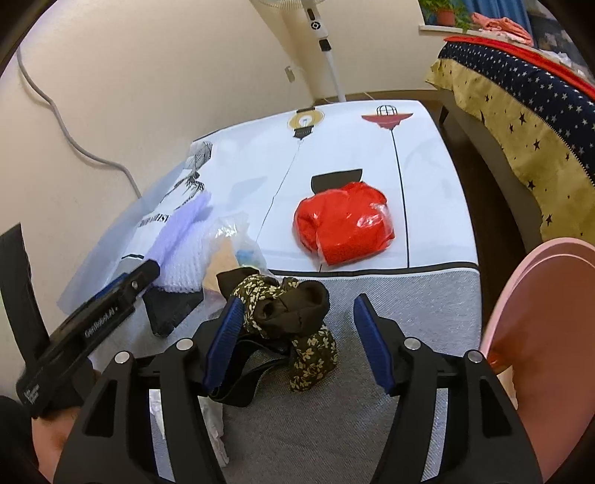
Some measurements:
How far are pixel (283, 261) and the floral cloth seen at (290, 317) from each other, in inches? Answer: 3 inches
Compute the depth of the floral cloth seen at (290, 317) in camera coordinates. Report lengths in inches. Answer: 4 inches
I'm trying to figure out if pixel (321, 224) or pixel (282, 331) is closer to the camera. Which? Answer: Pixel (282, 331)
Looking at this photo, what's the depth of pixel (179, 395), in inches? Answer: 2 inches
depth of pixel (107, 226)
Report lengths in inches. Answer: 11 inches
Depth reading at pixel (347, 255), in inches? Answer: 6 inches
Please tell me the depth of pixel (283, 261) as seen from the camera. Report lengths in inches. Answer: 7 inches
